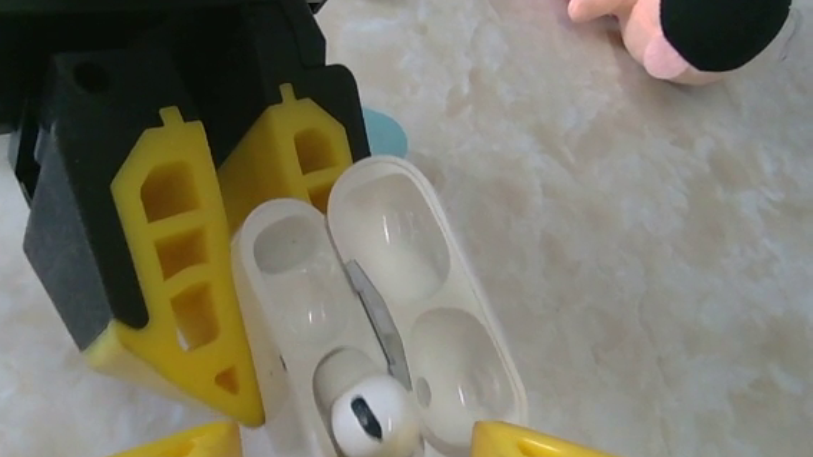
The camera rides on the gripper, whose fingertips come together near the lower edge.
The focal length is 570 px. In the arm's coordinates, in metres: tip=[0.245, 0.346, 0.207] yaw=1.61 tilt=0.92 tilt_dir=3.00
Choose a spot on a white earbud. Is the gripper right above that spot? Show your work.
White earbud: at (374, 419)
Going straight down, the gripper lands at: (354, 452)
Offset right in the picture ≈ 0.002 m
Offset up in the picture ≈ 0.005 m
Picture right, in the arm's axes = (cos(yaw), sin(yaw)) = (cos(1.61), sin(1.61)) = (-0.039, 0.999)
Picture up, in the arm's axes = (-sin(yaw), cos(yaw)) = (-0.999, -0.039)
Move = offset right * picture right + offset up * picture up = 0.002 * (-0.039, 0.999) + 0.005 * (-0.999, -0.039) = (-0.005, 0.002) m
Target = tip + move = (0.245, 0.346) + (-0.005, 0.002) = (0.240, 0.348) m
Length of the move = sqrt((-0.005)^2 + 0.002^2) = 0.005 m
Lined up (within 0.02 m)? 0.005 < 0.02, so yes
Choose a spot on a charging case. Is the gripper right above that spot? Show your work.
Charging case: at (314, 333)
Going straight down, the gripper lands at: (354, 452)
Offset right in the picture ≈ -0.007 m
Offset up in the picture ≈ 0.021 m
Picture right, in the arm's axes = (cos(yaw), sin(yaw)) = (cos(1.61), sin(1.61)) = (-0.039, 0.999)
Picture up, in the arm's axes = (-sin(yaw), cos(yaw)) = (-0.999, -0.039)
Move = offset right * picture right + offset up * picture up = -0.007 * (-0.039, 0.999) + 0.021 * (-0.999, -0.039) = (-0.021, -0.008) m
Target = tip + move = (0.245, 0.346) + (-0.021, -0.008) = (0.224, 0.338) m
Length of the move = sqrt((-0.021)^2 + (-0.008)^2) = 0.022 m
Lined up (within 0.02 m)? 0.022 >= 0.02, so no
